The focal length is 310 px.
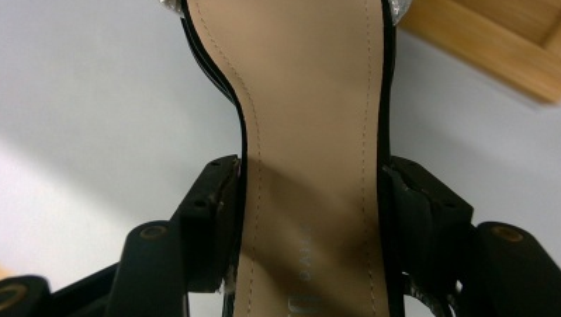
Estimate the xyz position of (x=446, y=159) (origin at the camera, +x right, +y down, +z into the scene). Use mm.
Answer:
(91, 0, 166)

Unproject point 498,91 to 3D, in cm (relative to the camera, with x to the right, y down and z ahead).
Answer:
(11.6, -3.6, 16.1)

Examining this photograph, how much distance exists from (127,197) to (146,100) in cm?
6.1

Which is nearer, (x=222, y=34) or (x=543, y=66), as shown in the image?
(x=222, y=34)

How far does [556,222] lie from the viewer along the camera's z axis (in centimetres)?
16.2

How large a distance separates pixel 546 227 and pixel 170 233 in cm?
19.4

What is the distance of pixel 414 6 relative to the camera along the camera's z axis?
0.153 metres

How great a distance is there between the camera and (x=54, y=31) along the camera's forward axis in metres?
0.187

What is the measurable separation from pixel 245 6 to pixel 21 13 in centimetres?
17.5

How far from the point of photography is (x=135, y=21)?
18.0cm

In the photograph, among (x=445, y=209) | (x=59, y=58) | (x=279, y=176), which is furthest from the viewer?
(x=59, y=58)

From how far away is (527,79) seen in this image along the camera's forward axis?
150mm

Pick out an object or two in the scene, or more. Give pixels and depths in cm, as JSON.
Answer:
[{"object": "insole", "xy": [308, 131], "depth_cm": 9.4}]

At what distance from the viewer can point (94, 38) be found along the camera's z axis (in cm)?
18.4

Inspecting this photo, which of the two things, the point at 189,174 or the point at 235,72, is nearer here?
the point at 235,72

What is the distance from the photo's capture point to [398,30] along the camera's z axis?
0.164 metres

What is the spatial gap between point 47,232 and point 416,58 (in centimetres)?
24.8

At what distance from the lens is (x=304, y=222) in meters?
0.088
